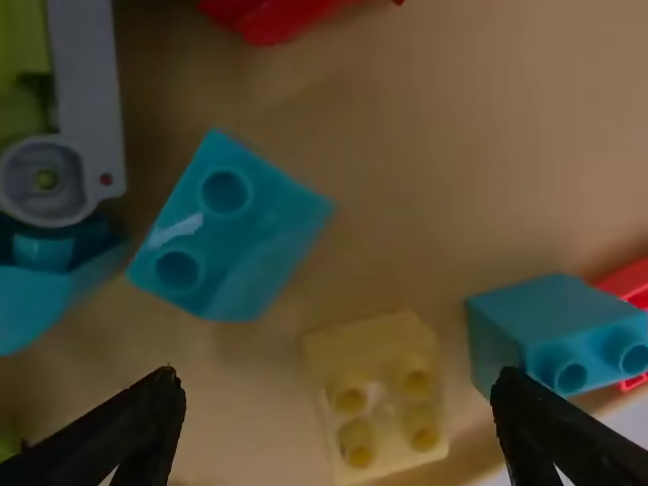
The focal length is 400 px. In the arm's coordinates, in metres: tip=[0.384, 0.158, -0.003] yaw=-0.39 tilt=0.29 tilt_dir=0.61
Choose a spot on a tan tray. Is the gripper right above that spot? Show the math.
Tan tray: at (435, 152)
Where the gripper would land: (332, 383)
Gap right in the image ≈ 0.030 m
Gap up in the image ≈ 0.056 m
Image right, in the arm's axes = (cos(yaw), sin(yaw)) = (cos(-0.39), sin(-0.39)) = (0.925, -0.380)
Image up, in the arm's axes = (-sin(yaw), cos(yaw)) = (0.380, 0.925)
Move = gap right * image right + gap up * image up = 0.030 * (0.925, -0.380) + 0.056 * (0.380, 0.925) = (0.049, 0.040) m
Goal = tip + move = (0.384, 0.158) + (0.049, 0.040) = (0.433, 0.198) m
Length of the move = sqrt(0.049^2 + 0.040^2) = 0.063 m
Lined up (within 0.02 m)? 0.063 >= 0.02, so no
